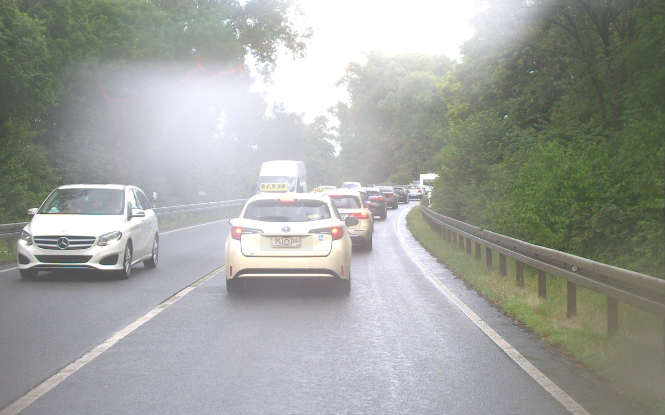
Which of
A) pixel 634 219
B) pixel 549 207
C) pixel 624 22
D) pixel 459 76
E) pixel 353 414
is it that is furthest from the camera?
pixel 459 76

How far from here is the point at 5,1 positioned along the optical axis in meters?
31.7

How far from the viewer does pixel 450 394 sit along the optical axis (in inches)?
349

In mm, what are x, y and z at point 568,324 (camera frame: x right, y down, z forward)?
(2541, 1282, 12637)

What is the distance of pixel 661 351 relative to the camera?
35.6 ft

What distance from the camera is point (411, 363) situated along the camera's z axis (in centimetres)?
1030

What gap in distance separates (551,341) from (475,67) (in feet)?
114

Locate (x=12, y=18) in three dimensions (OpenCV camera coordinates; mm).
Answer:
(-8642, -5009, 32245)

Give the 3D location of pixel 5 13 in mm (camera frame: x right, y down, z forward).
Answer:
(-8767, -5091, 32036)

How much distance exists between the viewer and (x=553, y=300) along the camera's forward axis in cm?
1527

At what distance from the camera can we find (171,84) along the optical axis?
5401 centimetres

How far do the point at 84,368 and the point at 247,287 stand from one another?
6524 millimetres

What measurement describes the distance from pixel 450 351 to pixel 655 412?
10.7ft

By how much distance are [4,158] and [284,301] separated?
2004 cm

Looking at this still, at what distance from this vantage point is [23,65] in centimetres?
3315

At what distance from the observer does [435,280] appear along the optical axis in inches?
768

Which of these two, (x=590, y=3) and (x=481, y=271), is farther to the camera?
(x=590, y=3)

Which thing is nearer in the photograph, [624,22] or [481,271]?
[481,271]

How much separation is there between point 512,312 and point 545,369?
4141 millimetres

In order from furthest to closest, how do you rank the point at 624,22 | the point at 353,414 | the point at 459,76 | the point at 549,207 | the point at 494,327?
the point at 459,76
the point at 624,22
the point at 549,207
the point at 494,327
the point at 353,414

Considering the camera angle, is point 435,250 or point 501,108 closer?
point 435,250

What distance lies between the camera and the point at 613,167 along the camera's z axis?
20994 mm

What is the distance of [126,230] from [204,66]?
40272 millimetres
